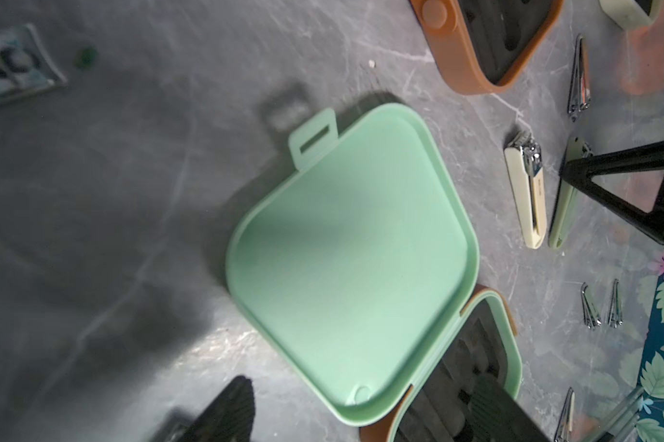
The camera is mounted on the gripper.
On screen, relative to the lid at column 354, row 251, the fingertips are lower.
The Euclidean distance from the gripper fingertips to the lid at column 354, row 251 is 58mm.
